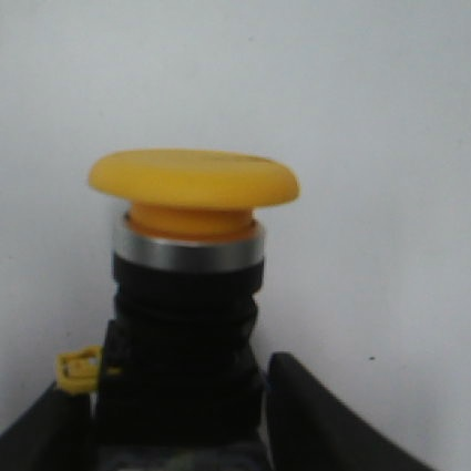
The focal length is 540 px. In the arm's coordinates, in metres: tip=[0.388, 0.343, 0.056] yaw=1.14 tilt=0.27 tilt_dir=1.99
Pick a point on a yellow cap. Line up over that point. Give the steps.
Yellow cap: pixel (193, 194)
Spot straight below the gripper: (187, 402)
Gap right in the picture ≈ -0.001 m
Gap up in the picture ≈ 0.046 m
Picture right, in the arm's axes = (cos(yaw), sin(yaw)) = (cos(1.14), sin(1.14)) = (0.418, 0.909)
Picture up, in the arm's axes = (-sin(yaw), cos(yaw)) = (-0.909, 0.418)
Move = gap right * picture right + gap up * picture up = -0.001 * (0.418, 0.909) + 0.046 * (-0.909, 0.418) = (-0.042, 0.018) m
Target = tip + move = (0.388, 0.343) + (-0.042, 0.018) = (0.346, 0.361) m
Length of the move = sqrt((-0.042)^2 + 0.018^2) = 0.046 m
Lined up already (within 0.02 m)? 0.046 >= 0.02, so no
